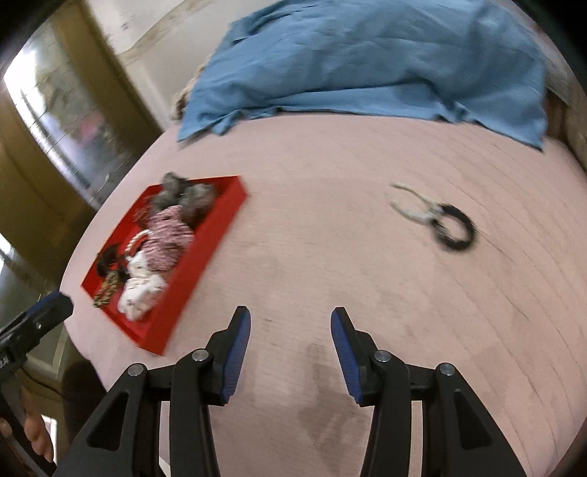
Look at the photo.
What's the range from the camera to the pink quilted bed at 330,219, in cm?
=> 23.6 centimeters.
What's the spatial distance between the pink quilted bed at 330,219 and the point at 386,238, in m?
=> Just about 0.064 meters.
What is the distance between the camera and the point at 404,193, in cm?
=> The point at 404,193 sits about 22.7 centimeters away.
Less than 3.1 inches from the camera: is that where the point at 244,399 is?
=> no
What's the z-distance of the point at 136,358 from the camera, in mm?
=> About 196 millimeters.
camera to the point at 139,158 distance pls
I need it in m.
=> Approximately 0.944 meters.
